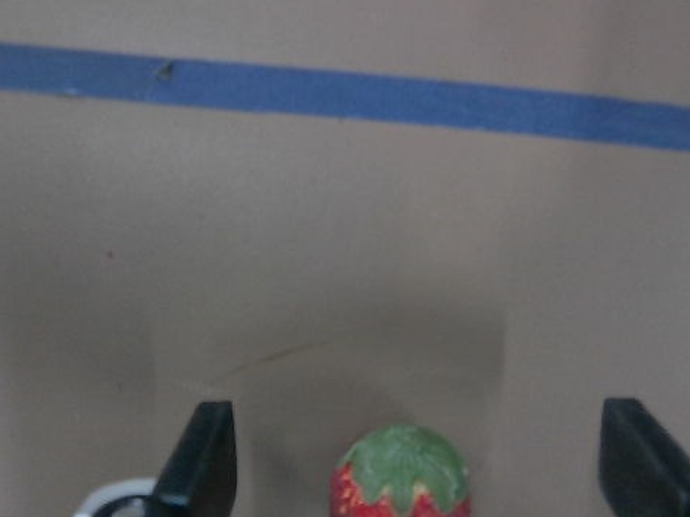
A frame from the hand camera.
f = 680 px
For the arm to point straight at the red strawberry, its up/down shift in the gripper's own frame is 7 mm down.
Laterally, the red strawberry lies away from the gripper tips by 4 mm to the left.
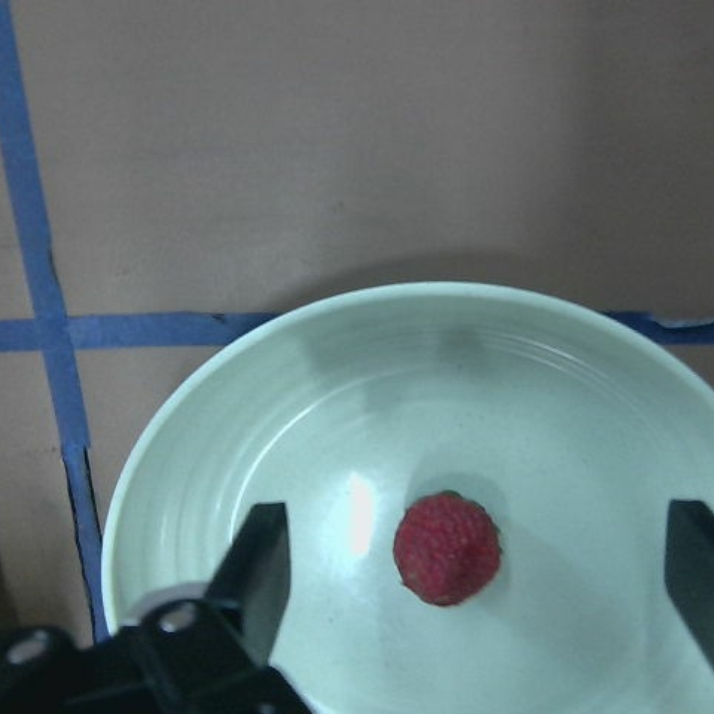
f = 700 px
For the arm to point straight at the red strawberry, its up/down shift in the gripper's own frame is 25 mm down.
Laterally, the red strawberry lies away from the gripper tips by 7 mm to the left.
